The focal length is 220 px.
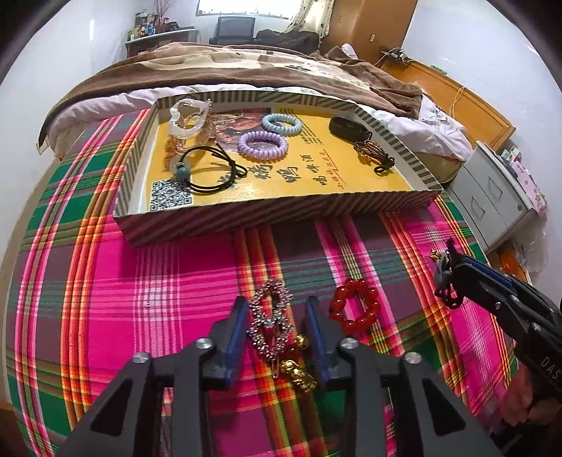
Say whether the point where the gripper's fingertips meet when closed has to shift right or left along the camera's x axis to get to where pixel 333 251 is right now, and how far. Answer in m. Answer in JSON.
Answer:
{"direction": "right", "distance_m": 0.043}

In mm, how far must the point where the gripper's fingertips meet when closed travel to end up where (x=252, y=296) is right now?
17

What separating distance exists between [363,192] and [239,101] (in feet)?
0.78

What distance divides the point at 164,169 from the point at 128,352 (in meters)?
0.16

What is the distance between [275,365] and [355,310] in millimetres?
66

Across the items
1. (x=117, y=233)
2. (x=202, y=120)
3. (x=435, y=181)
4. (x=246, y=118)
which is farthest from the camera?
(x=246, y=118)

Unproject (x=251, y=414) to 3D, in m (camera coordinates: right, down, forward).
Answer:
(-0.015, 0.093, 0.092)

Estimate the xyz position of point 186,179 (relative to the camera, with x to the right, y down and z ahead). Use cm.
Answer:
(-7.9, -5.7, 16.7)

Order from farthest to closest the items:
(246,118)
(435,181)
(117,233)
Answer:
(246,118) → (435,181) → (117,233)

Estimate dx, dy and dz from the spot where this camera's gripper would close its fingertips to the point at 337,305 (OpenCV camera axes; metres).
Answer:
(0.039, 0.004, 0.003)

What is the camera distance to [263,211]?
0.14m

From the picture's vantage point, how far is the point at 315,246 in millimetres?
163

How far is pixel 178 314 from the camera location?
11.7 cm

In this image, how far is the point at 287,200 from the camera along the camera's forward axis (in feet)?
0.46

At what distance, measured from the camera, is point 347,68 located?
3.811 ft

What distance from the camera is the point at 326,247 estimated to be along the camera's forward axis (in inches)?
6.46

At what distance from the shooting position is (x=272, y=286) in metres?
0.14

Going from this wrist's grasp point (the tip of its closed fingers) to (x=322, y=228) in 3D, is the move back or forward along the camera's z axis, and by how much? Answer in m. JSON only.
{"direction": "forward", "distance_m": 0.044}

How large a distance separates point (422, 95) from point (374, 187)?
1.32m

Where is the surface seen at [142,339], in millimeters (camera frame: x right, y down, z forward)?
(-82, 56, 103)

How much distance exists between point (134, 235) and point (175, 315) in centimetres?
6.0

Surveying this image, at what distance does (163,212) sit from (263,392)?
0.12 m

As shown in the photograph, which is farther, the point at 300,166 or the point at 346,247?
the point at 300,166

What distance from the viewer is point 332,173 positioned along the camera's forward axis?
0.21 metres

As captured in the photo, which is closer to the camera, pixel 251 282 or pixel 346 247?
pixel 251 282

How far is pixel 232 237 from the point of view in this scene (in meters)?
0.15
